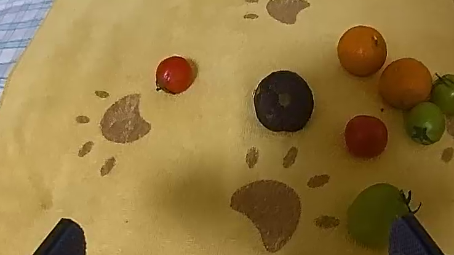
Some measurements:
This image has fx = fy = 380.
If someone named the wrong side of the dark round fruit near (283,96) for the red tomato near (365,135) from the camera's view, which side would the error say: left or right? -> Left.
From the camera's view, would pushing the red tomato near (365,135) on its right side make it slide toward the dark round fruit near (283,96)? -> Yes.
